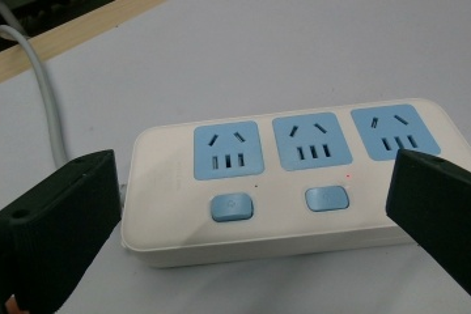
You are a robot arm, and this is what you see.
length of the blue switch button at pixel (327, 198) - 18 mm.
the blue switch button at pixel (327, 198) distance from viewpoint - 125 mm.
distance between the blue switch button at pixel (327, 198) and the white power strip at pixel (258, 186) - 31 mm.
